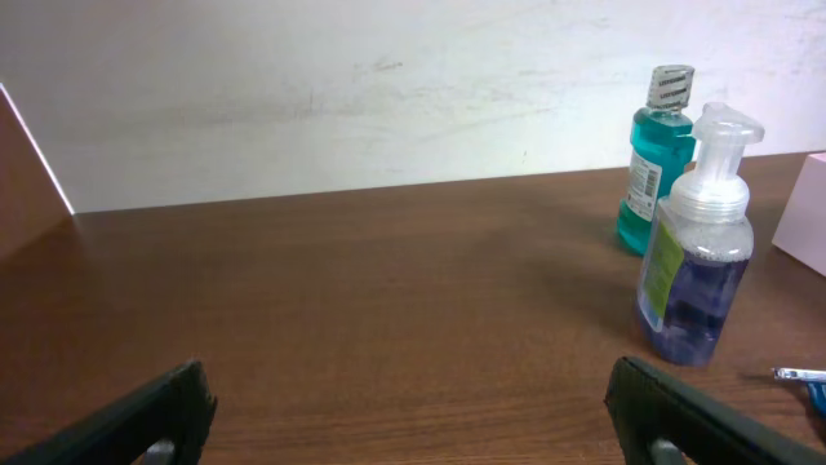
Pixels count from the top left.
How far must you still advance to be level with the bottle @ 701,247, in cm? Around 16.2cm
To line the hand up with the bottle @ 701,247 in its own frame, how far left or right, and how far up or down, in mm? Right 182mm; down 51mm
